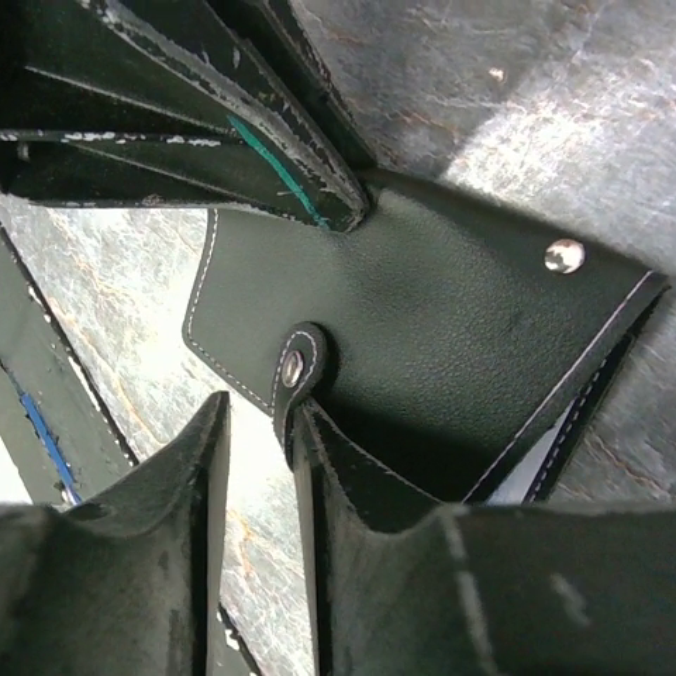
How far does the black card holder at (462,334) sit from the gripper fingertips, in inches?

2.2

